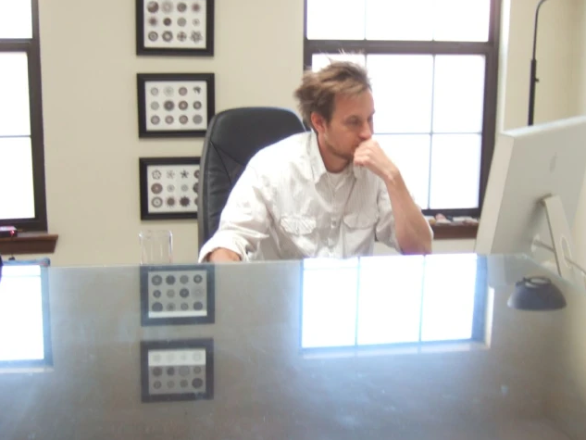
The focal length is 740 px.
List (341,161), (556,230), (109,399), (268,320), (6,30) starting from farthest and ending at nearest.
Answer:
(6,30)
(341,161)
(556,230)
(268,320)
(109,399)

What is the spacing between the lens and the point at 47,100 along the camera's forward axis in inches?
120

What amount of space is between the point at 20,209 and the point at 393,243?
177 centimetres

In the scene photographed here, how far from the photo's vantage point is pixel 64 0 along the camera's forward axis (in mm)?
2981

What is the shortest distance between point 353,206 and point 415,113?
1.45 meters

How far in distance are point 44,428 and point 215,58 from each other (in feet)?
8.28

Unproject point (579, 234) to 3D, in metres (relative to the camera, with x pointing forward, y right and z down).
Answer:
(3.35, 1.31, 0.07)

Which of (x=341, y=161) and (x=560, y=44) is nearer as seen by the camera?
(x=341, y=161)

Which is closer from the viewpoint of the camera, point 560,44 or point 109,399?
point 109,399

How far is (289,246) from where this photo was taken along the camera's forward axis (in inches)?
83.4

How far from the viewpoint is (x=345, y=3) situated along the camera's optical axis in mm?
3318

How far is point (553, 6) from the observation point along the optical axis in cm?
332

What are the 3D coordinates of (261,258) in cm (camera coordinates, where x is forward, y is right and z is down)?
(211, -9, 11)

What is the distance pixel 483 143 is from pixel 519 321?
2451mm

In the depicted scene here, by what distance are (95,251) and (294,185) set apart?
136 centimetres

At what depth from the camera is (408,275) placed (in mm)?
1466

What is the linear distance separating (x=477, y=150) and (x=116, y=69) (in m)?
1.71

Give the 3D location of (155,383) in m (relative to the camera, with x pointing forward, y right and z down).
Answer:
(0.89, -0.16, 0.20)

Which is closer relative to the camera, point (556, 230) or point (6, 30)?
point (556, 230)

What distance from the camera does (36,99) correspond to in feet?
10.0

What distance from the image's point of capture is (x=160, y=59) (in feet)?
10.1

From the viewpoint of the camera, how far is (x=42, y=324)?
1151 mm

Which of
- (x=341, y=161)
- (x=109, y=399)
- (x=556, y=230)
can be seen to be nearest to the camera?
(x=109, y=399)
